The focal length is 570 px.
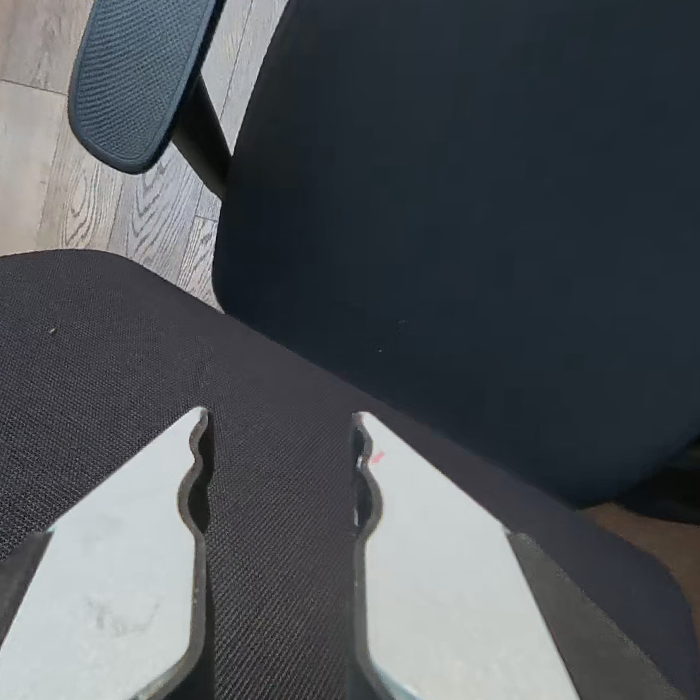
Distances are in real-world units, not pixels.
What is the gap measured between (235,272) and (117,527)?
20.19 inches

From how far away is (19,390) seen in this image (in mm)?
236

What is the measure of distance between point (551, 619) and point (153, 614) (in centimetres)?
5.5

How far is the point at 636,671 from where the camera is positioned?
2.72 inches

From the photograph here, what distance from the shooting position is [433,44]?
549 mm

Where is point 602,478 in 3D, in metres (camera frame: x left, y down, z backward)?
(-0.210, 0.117, -0.502)

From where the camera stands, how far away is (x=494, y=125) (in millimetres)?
531

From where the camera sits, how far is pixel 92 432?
230 mm

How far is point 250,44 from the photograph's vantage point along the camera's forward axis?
1122mm

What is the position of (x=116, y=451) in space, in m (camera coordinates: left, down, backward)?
(0.100, 0.044, -0.227)

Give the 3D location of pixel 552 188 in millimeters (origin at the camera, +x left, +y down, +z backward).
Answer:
(-154, -117, -517)

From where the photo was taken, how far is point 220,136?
588 millimetres

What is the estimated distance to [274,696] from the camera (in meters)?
0.162

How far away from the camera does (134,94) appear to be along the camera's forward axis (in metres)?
0.447
